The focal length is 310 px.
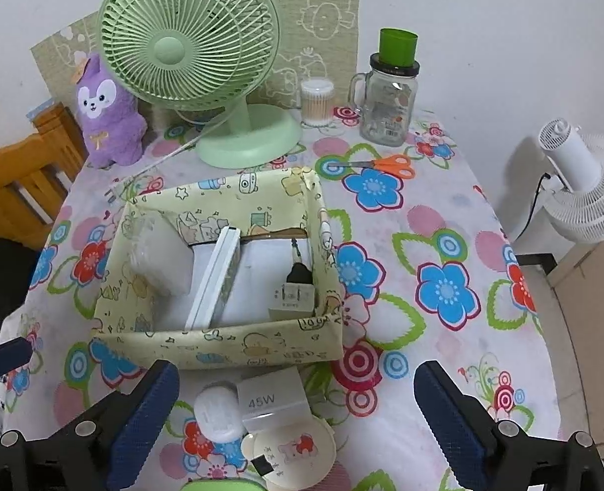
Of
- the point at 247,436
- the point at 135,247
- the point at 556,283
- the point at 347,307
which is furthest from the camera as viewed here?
the point at 556,283

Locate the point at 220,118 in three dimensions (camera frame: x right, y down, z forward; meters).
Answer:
(-0.143, -0.229, 0.498)

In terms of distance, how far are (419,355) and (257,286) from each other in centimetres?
18.1

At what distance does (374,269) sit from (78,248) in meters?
0.423

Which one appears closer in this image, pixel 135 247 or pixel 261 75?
pixel 135 247

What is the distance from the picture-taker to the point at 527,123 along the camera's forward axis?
55.9 centimetres

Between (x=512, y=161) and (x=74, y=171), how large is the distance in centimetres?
107.3

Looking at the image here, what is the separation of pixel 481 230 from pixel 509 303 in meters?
0.109

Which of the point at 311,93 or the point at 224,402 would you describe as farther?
the point at 311,93

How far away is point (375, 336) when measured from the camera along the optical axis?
0.944ft

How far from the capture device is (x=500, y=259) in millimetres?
336

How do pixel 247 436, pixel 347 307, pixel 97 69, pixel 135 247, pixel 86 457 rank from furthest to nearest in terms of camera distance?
1. pixel 97 69
2. pixel 347 307
3. pixel 135 247
4. pixel 247 436
5. pixel 86 457

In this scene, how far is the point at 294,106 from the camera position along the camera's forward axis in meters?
0.551

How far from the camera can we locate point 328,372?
26.9 cm

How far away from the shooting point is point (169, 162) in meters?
0.472

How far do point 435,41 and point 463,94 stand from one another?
5.54 inches

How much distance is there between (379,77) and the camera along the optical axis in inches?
15.14

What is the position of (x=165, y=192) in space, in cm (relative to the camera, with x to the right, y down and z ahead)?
(-13.5, -5.5, 28.1)

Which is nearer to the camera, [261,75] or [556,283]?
[261,75]

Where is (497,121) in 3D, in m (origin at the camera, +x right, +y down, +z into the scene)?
(0.454, -0.305, 0.570)

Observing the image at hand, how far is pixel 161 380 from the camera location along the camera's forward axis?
0.291 feet

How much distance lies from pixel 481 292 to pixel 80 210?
0.614m

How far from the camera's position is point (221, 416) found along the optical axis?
0.228 m
